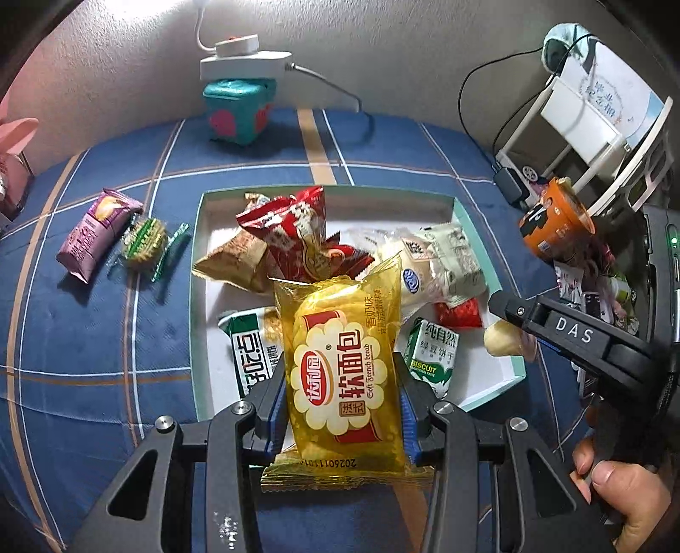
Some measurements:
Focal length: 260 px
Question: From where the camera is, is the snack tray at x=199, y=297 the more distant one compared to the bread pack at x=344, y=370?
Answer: Yes

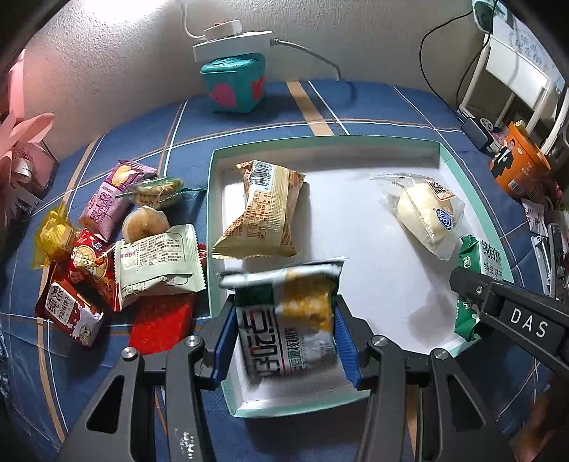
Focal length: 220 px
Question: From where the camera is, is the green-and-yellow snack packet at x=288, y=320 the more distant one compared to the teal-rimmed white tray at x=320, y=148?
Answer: No

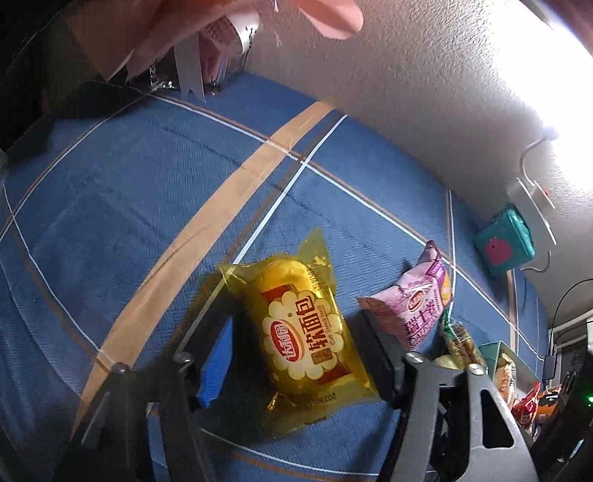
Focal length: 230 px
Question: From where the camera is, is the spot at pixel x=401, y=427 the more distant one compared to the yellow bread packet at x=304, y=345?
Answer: No

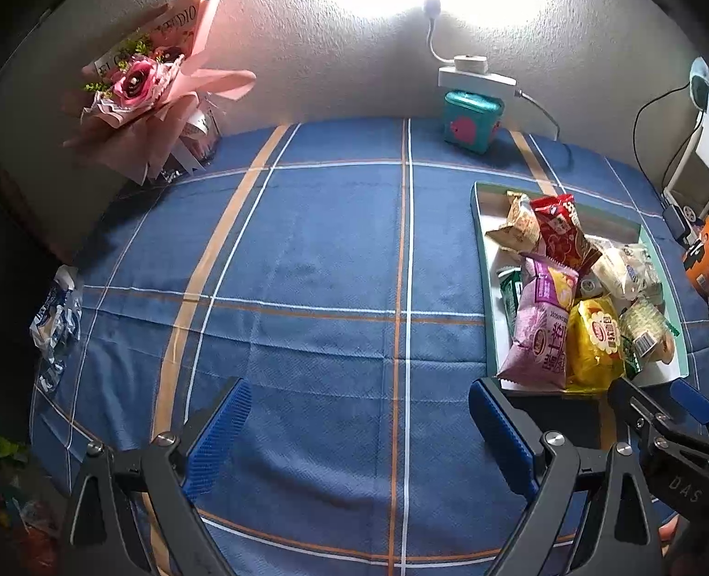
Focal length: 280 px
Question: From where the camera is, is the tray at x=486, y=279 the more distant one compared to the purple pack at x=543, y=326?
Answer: Yes

